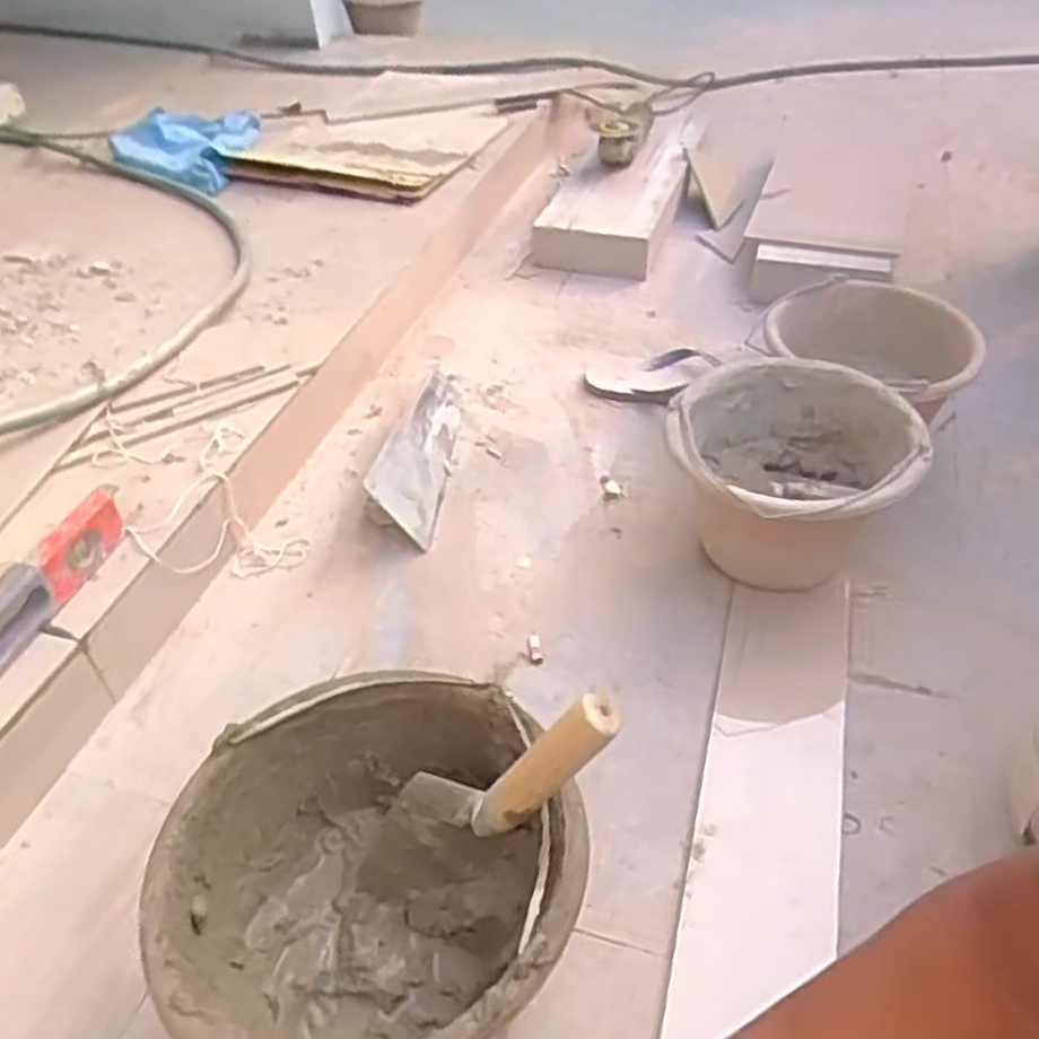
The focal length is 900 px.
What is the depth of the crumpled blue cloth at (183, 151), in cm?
156.4
